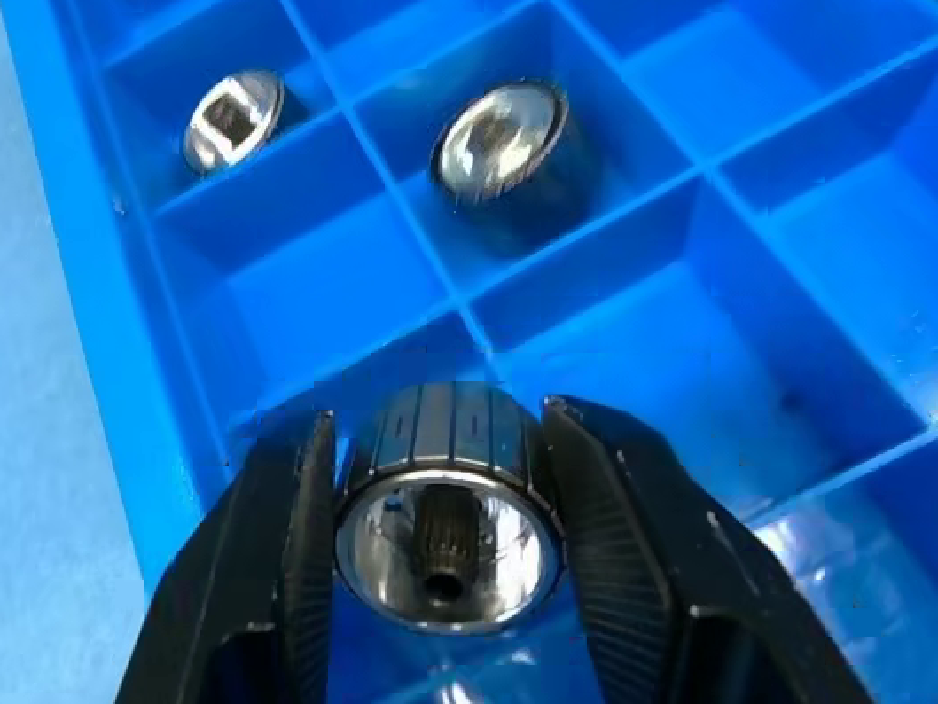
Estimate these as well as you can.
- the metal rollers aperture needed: 0.028 meters
